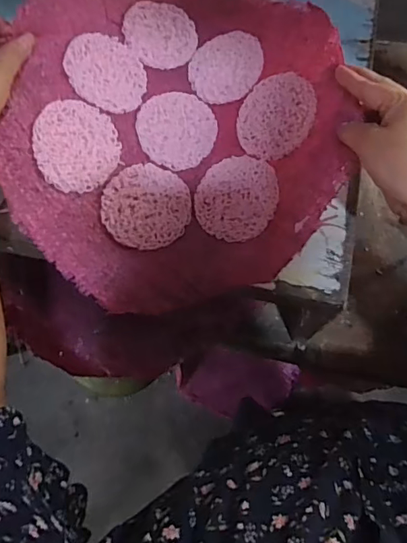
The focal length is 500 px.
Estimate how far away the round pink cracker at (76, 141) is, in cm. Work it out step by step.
Edges: (76, 99), (76, 194)
Real size ~ 8.1 cm
Apparent size = 194 - 99 = 95 px
Depth = focal length * real size / apparent size = 500 * 8.1 / 95 = 42.6 cm
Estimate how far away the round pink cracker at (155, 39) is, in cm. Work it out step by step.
Edges: (123, 35), (197, 35)
Real size ~ 7.7 cm
Apparent size = 197 - 123 = 74 px
Depth = focal length * real size / apparent size = 500 * 7.7 / 74 = 52.0 cm
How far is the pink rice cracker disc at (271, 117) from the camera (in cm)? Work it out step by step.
Edges: (276, 74), (276, 160)
Real size ~ 7.9 cm
Apparent size = 160 - 74 = 86 px
Depth = focal length * real size / apparent size = 500 * 7.9 / 86 = 45.9 cm
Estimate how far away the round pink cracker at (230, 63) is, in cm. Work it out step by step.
Edges: (188, 67), (263, 67)
Real size ~ 7.5 cm
Apparent size = 263 - 188 = 75 px
Depth = focal length * real size / apparent size = 500 * 7.5 / 75 = 50.0 cm
